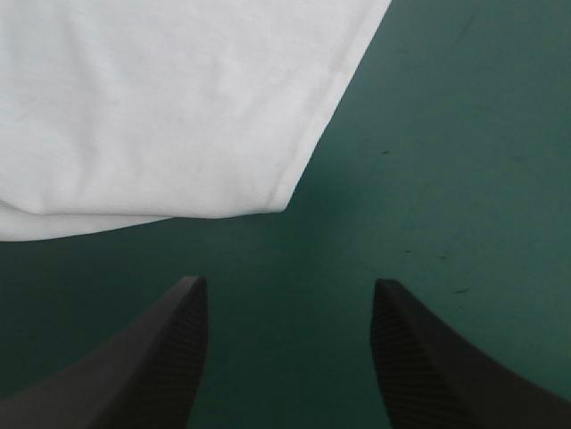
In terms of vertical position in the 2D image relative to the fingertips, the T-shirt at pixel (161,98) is further up.
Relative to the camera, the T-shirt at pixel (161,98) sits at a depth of 24.2 centimeters.
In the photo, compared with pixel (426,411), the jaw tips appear higher.
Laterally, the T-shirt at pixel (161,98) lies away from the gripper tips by 6.9 centimeters to the left.
